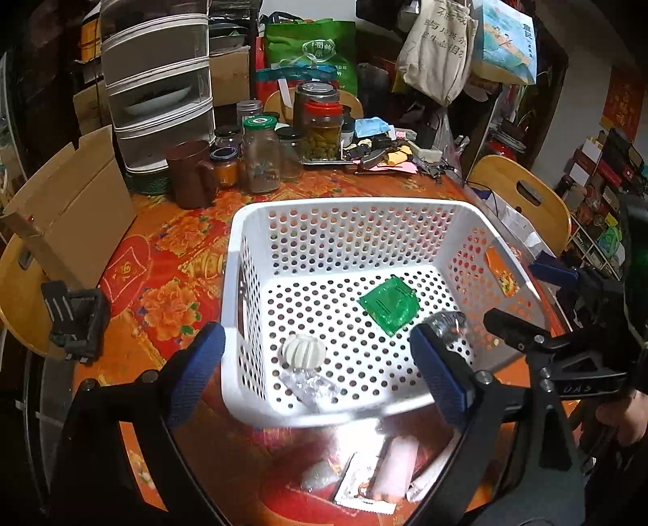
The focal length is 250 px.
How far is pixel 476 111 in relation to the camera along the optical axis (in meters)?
0.773

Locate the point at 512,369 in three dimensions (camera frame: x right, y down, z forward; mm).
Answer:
(289, 170, 254)

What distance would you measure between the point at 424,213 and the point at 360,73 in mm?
958

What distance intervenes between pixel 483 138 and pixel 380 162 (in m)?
1.914

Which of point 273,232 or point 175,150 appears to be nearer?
point 273,232

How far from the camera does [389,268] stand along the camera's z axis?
35.3 centimetres

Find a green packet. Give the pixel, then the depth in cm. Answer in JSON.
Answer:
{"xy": [390, 303], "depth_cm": 30.3}

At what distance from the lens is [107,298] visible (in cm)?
27.4

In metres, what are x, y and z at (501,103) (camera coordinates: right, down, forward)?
(1.589, -1.310, 1.400)

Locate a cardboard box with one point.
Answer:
(69, 211)

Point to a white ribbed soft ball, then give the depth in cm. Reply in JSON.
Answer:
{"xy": [304, 351], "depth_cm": 23.7}

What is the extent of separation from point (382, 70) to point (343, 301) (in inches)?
42.85

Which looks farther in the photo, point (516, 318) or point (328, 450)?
point (328, 450)

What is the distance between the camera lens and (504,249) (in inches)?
9.33

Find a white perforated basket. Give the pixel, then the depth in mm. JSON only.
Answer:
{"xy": [259, 215], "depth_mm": 255}

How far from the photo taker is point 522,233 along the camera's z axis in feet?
1.881

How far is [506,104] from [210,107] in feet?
7.603

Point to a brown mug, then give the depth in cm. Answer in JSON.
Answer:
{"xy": [190, 174], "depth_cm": 38.4}

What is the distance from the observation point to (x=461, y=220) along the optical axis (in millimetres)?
300

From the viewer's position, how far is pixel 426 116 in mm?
786

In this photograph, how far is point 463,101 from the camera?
75.2 cm

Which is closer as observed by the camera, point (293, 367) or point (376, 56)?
point (293, 367)
